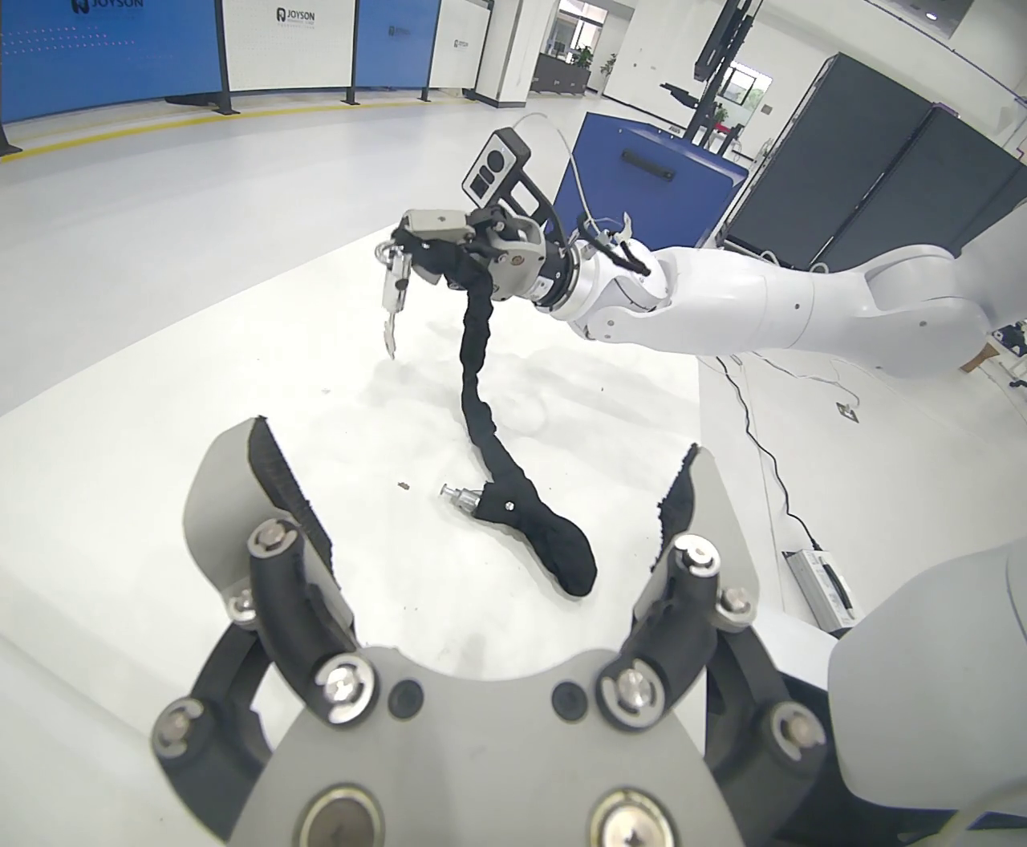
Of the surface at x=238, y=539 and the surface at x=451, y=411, the surface at x=451, y=411 is lower.
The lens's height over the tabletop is 29.3 centimetres.
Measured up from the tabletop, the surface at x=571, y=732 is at 22.9 centimetres.
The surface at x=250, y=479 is 20.9 centimetres above the tabletop.
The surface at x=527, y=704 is 22.7 centimetres above the tabletop.
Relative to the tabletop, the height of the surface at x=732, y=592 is 22.7 centimetres.
